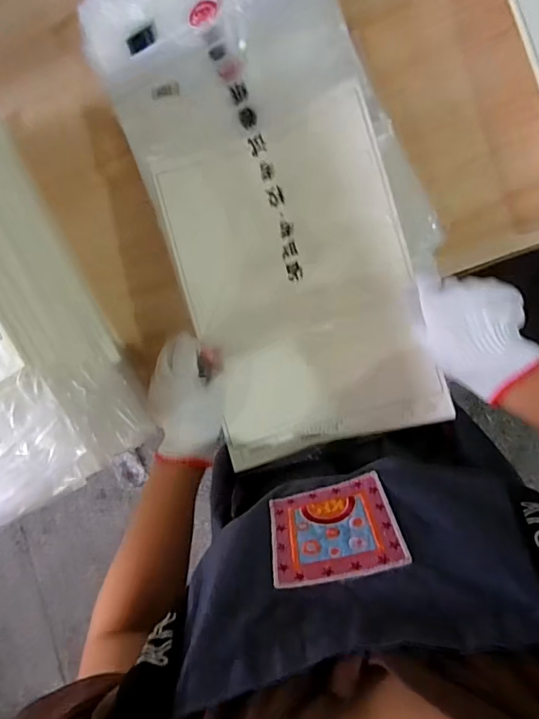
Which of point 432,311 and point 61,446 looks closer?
point 61,446

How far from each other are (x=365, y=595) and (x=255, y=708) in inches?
3.15

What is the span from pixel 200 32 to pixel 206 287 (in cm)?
31.5

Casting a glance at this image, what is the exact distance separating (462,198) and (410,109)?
0.439ft

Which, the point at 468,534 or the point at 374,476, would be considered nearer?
the point at 468,534

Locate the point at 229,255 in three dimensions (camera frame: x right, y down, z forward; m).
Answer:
(-0.046, -0.119, 0.536)

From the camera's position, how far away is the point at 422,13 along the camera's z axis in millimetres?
580

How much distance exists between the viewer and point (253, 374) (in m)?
0.517

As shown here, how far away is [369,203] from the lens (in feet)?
1.621

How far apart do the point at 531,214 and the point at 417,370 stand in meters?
0.244

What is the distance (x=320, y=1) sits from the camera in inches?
21.71

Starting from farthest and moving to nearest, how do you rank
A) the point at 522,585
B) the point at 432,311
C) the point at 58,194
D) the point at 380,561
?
1. the point at 58,194
2. the point at 432,311
3. the point at 380,561
4. the point at 522,585

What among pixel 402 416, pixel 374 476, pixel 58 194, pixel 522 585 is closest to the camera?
pixel 522 585

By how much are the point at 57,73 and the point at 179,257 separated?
0.366m

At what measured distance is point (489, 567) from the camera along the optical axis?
0.802 feet

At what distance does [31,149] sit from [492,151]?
60.6 cm

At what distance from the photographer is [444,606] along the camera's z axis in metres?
0.229

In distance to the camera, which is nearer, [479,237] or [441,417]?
[441,417]

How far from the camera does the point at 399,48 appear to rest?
0.586m

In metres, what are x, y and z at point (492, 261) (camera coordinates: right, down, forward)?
(0.267, -0.115, 0.549)

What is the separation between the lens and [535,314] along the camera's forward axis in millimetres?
1342

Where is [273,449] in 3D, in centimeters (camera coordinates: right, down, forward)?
(0.5, 10.5, 52.4)

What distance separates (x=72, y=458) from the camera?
334 mm
